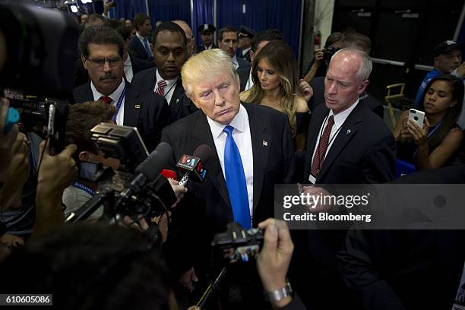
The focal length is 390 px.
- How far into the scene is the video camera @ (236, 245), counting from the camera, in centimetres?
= 78
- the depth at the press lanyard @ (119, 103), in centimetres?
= 169
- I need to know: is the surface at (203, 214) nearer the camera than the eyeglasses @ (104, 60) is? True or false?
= true
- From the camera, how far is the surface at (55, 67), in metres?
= 0.72
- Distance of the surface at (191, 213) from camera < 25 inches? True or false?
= false
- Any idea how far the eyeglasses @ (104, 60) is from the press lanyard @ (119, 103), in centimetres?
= 19
